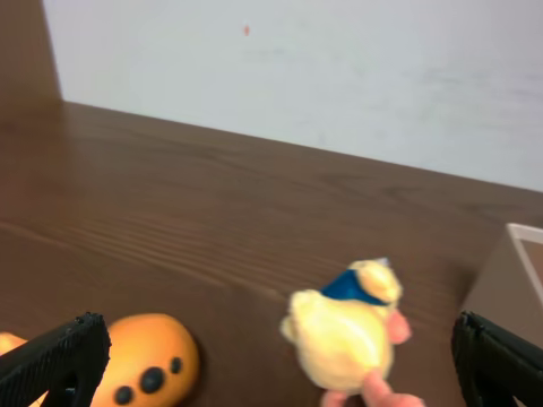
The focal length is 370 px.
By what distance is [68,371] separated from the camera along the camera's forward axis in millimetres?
81

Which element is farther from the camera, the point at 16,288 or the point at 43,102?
the point at 43,102

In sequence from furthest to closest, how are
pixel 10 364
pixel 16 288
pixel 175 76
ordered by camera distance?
pixel 175 76 > pixel 16 288 > pixel 10 364

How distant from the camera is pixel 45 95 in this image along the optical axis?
64.1cm

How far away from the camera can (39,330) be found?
27.7cm

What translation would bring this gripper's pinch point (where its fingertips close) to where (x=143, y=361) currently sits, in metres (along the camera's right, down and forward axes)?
(-0.069, 0.051, 0.102)

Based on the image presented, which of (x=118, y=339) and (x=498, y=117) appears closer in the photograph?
(x=118, y=339)

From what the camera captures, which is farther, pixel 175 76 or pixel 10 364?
pixel 175 76

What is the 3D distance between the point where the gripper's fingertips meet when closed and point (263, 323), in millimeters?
218

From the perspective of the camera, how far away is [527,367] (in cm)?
6.5

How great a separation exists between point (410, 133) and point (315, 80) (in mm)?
165

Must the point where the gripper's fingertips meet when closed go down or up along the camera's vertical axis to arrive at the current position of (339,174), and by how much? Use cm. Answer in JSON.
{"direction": "up", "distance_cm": 7.6}

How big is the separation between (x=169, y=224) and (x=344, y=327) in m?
0.238

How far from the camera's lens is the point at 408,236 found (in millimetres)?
427

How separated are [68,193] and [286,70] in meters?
0.344

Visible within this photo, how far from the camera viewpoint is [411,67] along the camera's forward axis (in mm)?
507

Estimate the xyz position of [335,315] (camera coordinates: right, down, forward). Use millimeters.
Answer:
(42, 73, 238)

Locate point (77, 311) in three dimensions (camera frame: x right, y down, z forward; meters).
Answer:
(-0.156, 0.087, 0.295)

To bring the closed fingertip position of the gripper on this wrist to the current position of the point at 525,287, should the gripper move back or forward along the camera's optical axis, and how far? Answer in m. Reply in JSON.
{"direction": "forward", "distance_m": 0.137}

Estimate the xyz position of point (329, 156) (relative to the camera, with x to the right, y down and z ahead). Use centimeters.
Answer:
(9.3, -7.5, 58.9)

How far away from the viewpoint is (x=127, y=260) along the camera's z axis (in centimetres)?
34.8

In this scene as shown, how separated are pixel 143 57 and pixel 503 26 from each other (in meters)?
0.523

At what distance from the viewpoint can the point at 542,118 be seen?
0.502m

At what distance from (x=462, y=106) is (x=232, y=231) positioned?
37.5 centimetres

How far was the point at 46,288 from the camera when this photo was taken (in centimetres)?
31.0

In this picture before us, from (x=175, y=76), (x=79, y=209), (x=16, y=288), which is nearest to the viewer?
(x=16, y=288)

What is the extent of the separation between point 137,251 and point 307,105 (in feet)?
1.134
